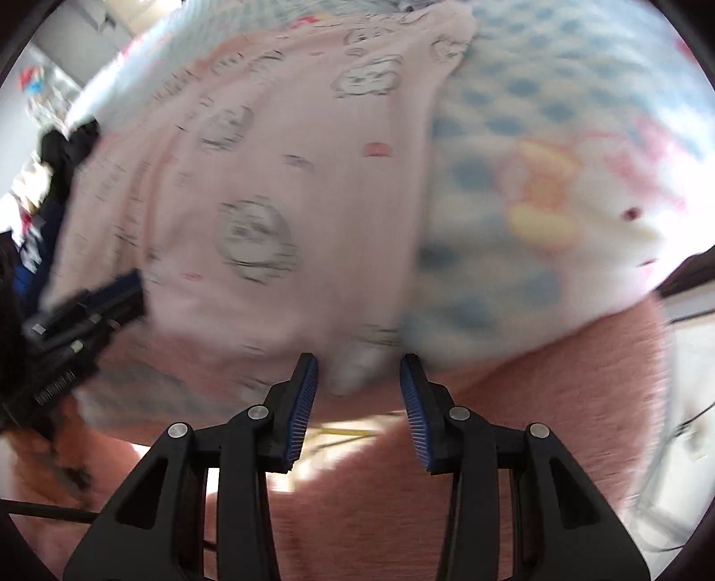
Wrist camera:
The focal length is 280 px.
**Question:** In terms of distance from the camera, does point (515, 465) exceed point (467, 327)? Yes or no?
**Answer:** No

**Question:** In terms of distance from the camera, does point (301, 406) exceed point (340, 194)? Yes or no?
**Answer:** No

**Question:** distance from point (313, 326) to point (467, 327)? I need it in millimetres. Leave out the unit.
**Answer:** 63

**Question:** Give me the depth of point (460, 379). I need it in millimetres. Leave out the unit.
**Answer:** 109

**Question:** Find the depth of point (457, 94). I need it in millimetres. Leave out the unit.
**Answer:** 111

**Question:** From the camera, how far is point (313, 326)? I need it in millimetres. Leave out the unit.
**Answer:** 114

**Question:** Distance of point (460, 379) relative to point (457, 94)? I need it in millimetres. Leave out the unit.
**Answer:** 142

